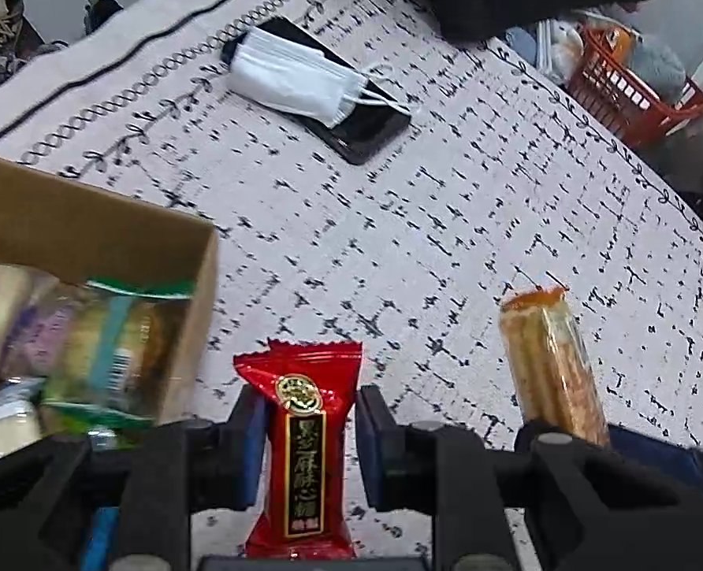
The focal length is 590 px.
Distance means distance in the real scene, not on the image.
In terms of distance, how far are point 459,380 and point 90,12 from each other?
91.3 centimetres

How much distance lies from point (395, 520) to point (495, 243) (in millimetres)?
218

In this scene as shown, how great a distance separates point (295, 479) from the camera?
0.14m

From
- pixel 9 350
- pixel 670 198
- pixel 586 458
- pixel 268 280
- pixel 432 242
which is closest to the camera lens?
pixel 586 458

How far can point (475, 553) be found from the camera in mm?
67

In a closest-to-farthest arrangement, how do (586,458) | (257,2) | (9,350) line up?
(586,458) < (9,350) < (257,2)

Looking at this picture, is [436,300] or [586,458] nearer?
[586,458]

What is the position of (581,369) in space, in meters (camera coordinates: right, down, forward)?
(0.082, 0.030, 0.195)

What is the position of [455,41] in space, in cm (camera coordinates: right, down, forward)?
(10.2, -23.1, 51.9)

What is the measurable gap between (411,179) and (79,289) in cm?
25.1

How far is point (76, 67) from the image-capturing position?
378 mm

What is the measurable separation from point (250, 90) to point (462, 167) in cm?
17.5

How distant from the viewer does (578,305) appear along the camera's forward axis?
17.07 inches

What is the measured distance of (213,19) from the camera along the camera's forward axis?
0.44 metres

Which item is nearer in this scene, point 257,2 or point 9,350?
point 9,350

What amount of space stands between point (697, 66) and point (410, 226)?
2.362ft

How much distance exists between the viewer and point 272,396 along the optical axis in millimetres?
139

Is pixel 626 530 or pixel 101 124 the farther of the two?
pixel 101 124

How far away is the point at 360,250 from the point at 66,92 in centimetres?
23.5

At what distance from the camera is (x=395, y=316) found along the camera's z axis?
1.231 ft

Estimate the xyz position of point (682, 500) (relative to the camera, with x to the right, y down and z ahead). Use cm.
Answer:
(4.9, 3.2, 7.3)

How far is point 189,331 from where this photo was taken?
0.23 m

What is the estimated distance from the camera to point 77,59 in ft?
1.25
